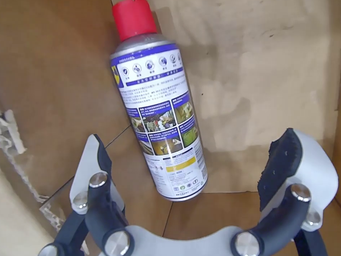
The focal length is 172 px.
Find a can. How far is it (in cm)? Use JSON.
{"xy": [160, 115], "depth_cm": 15.0}
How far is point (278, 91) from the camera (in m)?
0.187
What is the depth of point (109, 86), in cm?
15.6
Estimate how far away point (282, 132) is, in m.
0.207
